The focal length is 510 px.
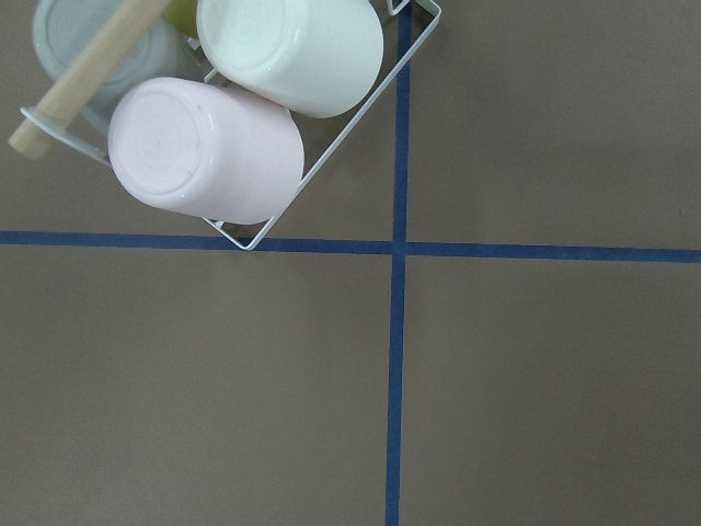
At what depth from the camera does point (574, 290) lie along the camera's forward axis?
0.374 meters

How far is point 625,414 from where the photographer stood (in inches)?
14.55

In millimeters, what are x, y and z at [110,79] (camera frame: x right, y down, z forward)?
(-109, -84, 230)

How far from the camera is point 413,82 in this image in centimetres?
38.2

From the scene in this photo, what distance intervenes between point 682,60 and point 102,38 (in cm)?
39.1

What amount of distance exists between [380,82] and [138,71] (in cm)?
19.7

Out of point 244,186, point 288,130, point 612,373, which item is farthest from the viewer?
point 612,373

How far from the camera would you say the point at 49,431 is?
383 millimetres

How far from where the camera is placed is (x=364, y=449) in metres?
0.375

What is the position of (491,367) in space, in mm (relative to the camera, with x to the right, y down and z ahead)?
(103, 75, 374)

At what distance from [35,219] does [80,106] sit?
8.32 inches

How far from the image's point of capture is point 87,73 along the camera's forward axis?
0.213m

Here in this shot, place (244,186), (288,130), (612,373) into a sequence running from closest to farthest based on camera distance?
(244,186)
(288,130)
(612,373)

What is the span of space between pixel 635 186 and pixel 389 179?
0.595ft

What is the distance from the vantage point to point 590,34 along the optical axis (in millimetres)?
379

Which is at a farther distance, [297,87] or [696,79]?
[696,79]

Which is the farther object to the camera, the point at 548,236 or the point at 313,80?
the point at 548,236

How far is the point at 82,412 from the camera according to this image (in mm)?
382

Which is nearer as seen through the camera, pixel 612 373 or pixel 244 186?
pixel 244 186

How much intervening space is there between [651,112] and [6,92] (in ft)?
1.606

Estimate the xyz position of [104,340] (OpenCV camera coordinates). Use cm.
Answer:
(-18.6, 5.6, 38.4)

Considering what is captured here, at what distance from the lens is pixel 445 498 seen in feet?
1.222

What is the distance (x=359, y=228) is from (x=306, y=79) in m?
0.150
